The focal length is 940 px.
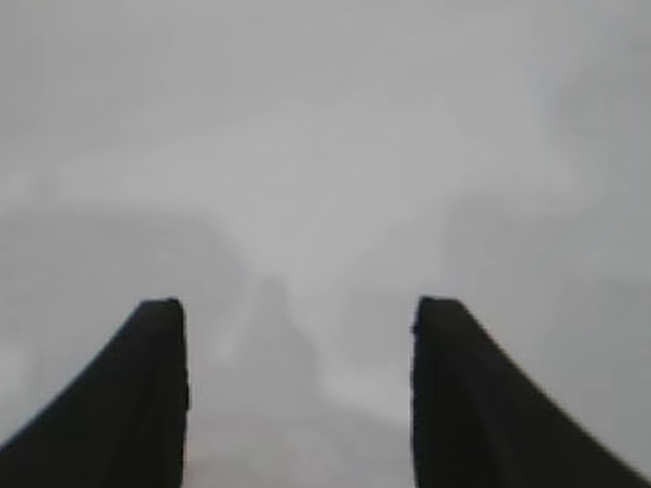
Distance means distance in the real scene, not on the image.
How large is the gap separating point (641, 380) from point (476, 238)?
0.065 meters

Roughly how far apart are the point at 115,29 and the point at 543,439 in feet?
0.961

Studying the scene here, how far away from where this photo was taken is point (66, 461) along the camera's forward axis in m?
0.084

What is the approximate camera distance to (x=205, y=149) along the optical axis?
12.69 inches

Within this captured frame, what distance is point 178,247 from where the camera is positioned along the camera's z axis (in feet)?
1.003

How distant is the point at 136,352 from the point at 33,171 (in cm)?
23.1

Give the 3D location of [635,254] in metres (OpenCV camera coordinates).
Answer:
(0.100, 0.003, 0.307)

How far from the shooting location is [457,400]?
3.96 inches

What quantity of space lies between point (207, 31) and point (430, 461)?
260mm

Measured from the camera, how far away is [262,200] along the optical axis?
31.3 centimetres

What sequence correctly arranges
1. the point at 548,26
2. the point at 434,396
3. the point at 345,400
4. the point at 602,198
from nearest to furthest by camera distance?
1. the point at 434,396
2. the point at 345,400
3. the point at 602,198
4. the point at 548,26

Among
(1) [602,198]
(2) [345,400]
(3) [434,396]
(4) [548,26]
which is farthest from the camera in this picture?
(4) [548,26]

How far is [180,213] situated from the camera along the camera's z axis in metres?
0.311

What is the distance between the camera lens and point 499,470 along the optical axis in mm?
85

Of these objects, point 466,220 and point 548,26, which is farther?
point 548,26

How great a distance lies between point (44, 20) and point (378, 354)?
180mm

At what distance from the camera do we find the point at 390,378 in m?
0.290

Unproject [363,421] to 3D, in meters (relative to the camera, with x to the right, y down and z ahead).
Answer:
(0.011, 0.052, 0.285)

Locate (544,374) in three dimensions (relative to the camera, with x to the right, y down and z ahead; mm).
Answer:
(66, 39, 292)

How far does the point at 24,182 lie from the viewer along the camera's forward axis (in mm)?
316

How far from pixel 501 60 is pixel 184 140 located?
0.390ft

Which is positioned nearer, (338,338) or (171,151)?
(338,338)

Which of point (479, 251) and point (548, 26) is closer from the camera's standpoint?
point (479, 251)
